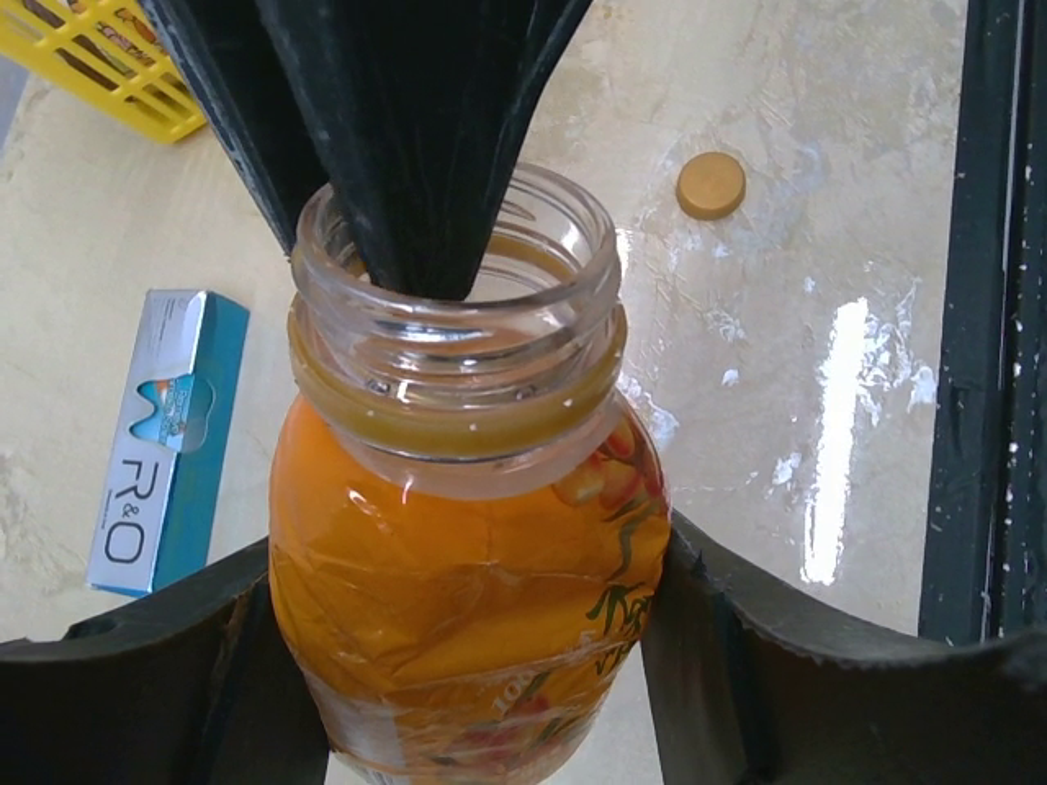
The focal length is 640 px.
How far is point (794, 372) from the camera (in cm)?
35.6
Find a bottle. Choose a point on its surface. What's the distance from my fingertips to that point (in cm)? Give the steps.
Where the fingertips would meet: at (498, 503), depth: about 14.8 cm
Bottle: at (470, 506), depth: about 7.5 cm
Ahead = object depth - fingertip depth = 7.5 - 14.8 = -7.3 cm
Right of the fingertips: about 0.1 cm
Down from the fingertips: about -1.2 cm
Total distance = sqrt(ahead^2 + right^2 + down^2) = sqrt((-7.3)^2 + 0.1^2 + (-1.2)^2) = 7.4 cm
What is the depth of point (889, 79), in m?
0.380
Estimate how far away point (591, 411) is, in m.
0.076
